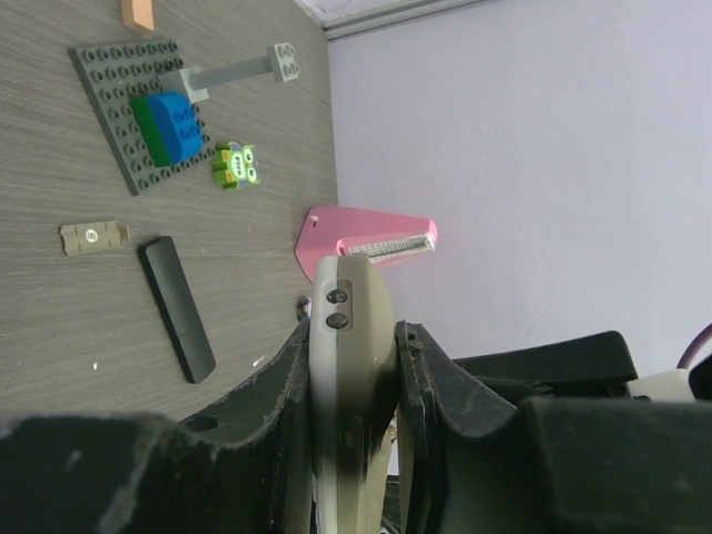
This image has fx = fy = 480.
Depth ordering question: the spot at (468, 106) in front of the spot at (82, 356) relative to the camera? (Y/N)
N
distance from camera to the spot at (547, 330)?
around 31.1 inches
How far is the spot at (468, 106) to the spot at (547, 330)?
around 16.2 inches
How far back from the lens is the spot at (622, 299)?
around 29.5 inches
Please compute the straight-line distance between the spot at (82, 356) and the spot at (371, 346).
around 14.3 inches
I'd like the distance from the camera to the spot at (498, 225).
around 32.2 inches
